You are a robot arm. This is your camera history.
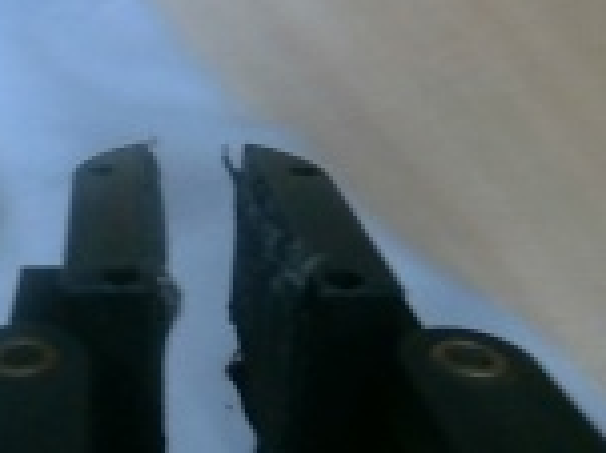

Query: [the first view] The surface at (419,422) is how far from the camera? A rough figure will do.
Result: 7 centimeters or so.
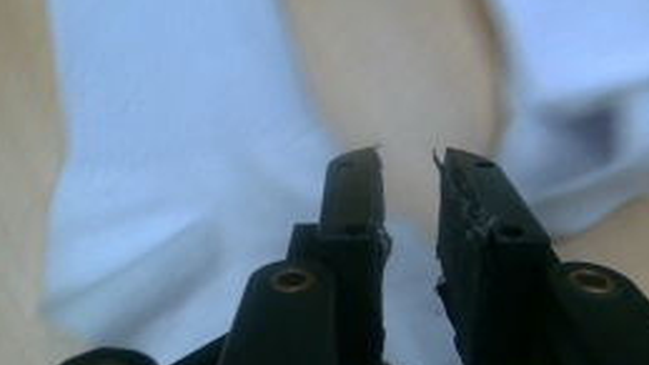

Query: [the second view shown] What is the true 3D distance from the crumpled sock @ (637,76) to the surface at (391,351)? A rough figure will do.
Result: ~12 centimeters
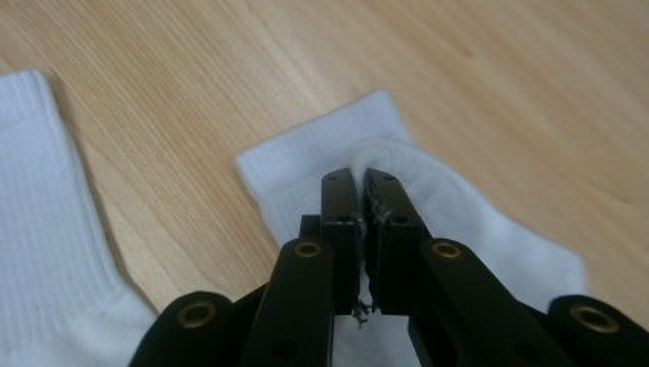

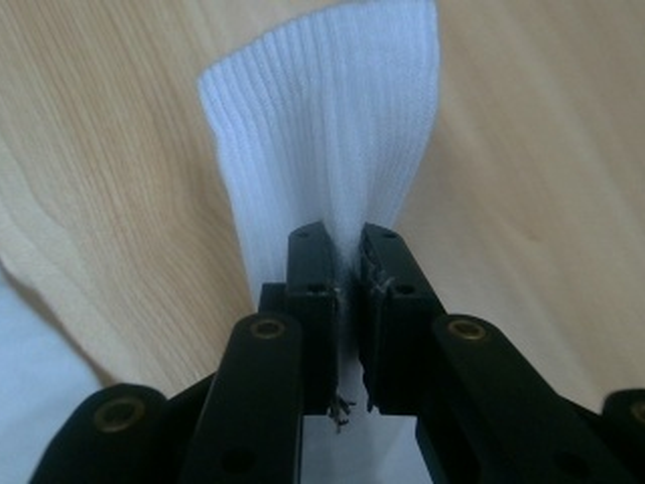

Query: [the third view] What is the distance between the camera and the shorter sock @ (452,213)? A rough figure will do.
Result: Depth: 12 centimeters.
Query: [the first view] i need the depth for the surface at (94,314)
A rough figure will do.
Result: I'd say 8 centimeters.
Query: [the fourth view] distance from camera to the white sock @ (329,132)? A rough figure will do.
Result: I'd estimate 12 centimeters.
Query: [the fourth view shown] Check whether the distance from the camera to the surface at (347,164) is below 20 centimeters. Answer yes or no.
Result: Yes.
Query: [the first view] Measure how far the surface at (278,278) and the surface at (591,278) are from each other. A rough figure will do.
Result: Somewhere around 11 centimeters.
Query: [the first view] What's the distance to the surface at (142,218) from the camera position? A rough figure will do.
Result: I'd say 9 centimeters.
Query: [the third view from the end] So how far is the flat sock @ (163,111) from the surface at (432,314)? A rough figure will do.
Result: ~10 centimeters
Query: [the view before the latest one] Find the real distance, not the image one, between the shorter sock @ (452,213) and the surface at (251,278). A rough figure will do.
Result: Close to 8 centimeters.
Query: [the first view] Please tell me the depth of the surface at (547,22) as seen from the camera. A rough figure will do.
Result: About 19 centimeters.
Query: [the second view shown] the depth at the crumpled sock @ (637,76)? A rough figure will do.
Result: Roughly 17 centimeters from the viewpoint.
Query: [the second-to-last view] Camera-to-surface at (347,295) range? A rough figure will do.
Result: It's roughly 8 centimeters from the lens.
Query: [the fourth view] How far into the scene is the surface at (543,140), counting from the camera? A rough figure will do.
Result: I'd estimate 19 centimeters.
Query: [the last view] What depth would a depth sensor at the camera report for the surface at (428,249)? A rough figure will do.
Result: 17 centimeters from the camera.
